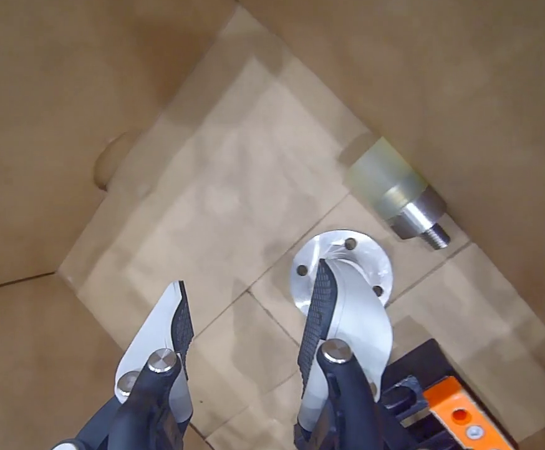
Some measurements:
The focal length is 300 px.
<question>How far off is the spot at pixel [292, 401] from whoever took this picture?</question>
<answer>19.3 centimetres.</answer>
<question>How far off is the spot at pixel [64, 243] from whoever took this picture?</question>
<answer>20.6 centimetres.</answer>
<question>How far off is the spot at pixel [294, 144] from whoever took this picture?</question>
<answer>18.7 centimetres.</answer>
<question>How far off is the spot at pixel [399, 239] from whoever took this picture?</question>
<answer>18.2 centimetres.</answer>
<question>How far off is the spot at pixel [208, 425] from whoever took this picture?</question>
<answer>20.3 centimetres.</answer>
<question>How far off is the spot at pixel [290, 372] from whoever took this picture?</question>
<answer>19.2 centimetres.</answer>
